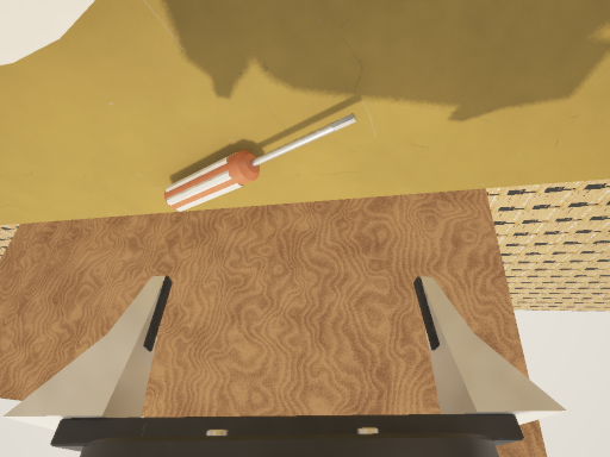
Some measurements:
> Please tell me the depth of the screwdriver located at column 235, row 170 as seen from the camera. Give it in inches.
It's about 6.0 inches away.
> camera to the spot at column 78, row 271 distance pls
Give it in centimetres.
Depth: 56.5 centimetres.
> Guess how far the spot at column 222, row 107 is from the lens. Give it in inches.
About 5.4 inches from the camera.
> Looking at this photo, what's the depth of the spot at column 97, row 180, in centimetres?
Roughly 19.8 centimetres.
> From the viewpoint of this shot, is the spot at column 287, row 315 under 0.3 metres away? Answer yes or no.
No
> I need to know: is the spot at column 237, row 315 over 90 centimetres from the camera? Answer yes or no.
No
